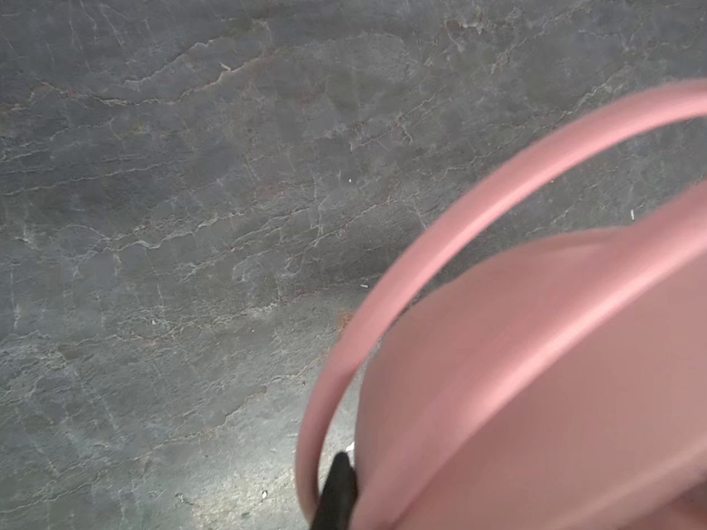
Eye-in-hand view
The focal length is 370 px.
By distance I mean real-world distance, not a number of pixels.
(1) Tell me how far it is between the spot at (52, 302) and the spot at (61, 456). A rough figure will do.
Solution: around 3 inches
(2) How much distance separates the camera from the spot at (61, 456)? A rough figure will do.
Solution: around 9 inches
(3) What is the direct line distance between the spot at (269, 486) and the spot at (260, 154)? A rough figure will do.
Solution: around 8 inches
